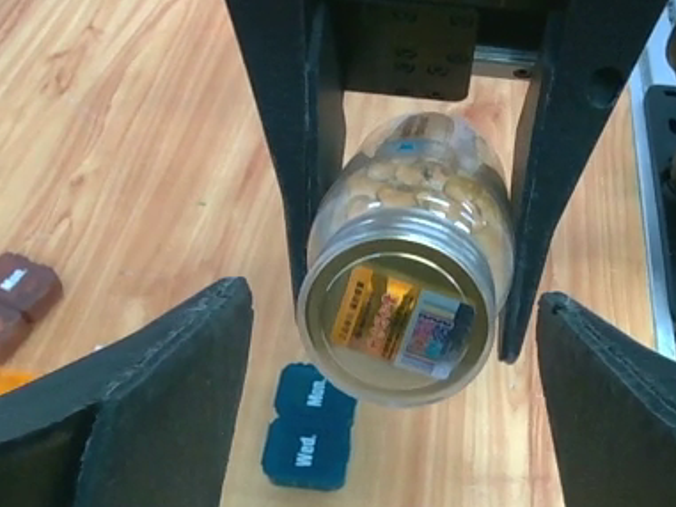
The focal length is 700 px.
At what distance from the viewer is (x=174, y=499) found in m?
0.105

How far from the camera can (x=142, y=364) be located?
9.8cm

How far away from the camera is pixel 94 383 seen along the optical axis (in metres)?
0.091

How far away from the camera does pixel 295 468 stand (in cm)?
32.6

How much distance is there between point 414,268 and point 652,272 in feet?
1.059

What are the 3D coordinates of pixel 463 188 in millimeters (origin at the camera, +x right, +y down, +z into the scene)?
(29, -15, 158)

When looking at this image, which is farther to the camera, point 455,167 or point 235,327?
point 455,167

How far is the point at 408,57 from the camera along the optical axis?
193 mm

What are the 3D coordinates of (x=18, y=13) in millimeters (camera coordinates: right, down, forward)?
(-266, -201, 583)

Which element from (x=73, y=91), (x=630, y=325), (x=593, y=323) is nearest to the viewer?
(x=593, y=323)

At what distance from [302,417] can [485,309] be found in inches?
8.72

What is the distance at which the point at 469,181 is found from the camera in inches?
6.40

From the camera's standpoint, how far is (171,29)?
562 millimetres

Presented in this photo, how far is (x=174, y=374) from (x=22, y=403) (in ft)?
0.077

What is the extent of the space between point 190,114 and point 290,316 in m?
0.187

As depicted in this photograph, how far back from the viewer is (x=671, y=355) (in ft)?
1.221

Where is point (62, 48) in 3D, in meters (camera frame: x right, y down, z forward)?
(-0.217, -0.163, 0.553)

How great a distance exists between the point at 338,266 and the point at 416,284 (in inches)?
0.62

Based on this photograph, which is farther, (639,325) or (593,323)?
(639,325)

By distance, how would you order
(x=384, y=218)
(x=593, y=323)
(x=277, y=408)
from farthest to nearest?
(x=277, y=408) → (x=384, y=218) → (x=593, y=323)

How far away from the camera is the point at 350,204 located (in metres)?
0.154

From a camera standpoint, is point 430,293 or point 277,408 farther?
point 277,408
